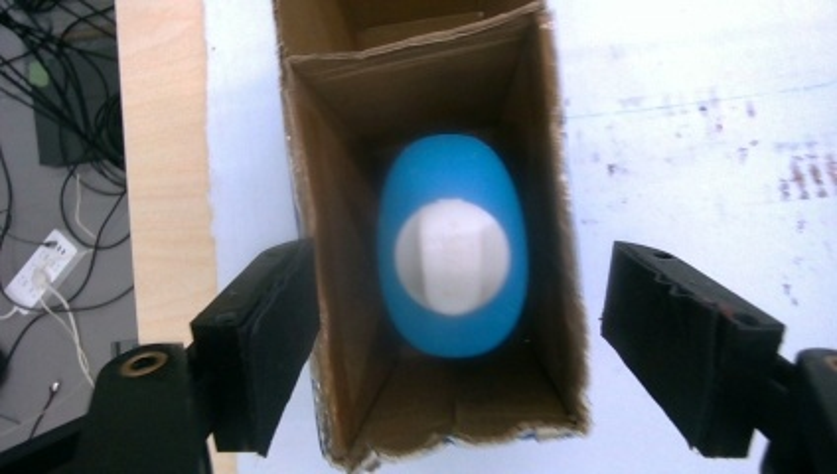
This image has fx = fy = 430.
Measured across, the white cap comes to 3.1 centimeters.
